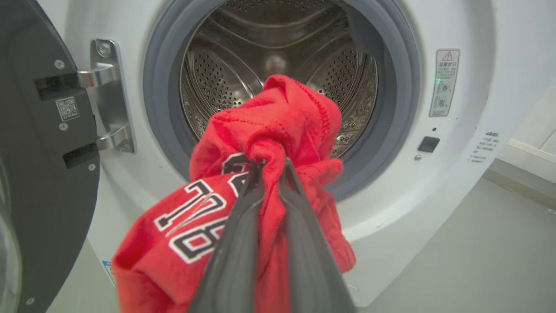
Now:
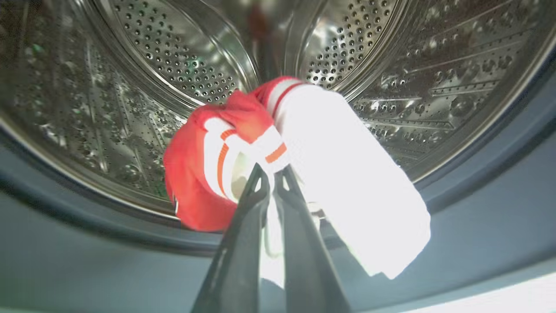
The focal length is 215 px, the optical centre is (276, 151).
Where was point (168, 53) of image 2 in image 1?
[214, 91]
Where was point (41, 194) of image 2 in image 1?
[185, 131]
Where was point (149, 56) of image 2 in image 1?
[202, 91]
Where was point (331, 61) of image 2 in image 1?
hidden
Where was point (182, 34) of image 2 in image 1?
[225, 82]
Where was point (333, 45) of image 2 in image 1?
hidden
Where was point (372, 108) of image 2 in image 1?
[337, 138]
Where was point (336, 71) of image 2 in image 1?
hidden
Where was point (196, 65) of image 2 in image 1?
[229, 100]
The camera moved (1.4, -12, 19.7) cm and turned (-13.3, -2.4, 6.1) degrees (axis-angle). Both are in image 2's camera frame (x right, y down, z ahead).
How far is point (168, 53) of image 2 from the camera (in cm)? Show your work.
In image 1: (214, 91)
Lens distortion: small
Without the rotation = (214, 91) rotated by (13.3, 2.4, -6.1) degrees = (209, 41)
Parallax in x = 209 - 168 = 41 px
Pixels from centre = 209 - 276 = -67 px
Depth = (focal length * move right - pixels from centre * move ahead) / parallax = (215 * 1.4 - (-67) * 19.7) / 41 = (301 - (-1319.9)) / 41 = 1620.9 / 41 = 39.5 cm
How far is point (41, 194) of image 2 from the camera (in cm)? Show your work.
In image 1: (185, 131)
Lens distortion: too large to triangulate
Estimated depth ~ 13.0 cm
